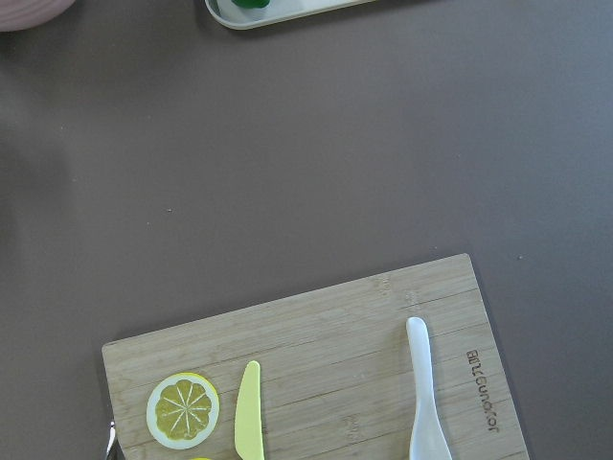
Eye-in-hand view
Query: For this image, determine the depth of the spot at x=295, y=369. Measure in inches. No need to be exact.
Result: It's roughly 15 in from the lens.
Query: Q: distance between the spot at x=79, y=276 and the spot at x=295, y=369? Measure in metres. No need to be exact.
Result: It comes to 0.21 m.
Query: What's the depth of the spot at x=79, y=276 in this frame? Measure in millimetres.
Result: It's roughly 391 mm from the lens.
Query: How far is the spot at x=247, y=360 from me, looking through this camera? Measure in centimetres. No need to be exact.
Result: Around 38 cm.
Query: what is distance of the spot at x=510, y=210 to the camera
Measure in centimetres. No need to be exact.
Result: The spot at x=510, y=210 sits about 43 cm away.
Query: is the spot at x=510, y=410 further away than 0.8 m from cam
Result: no
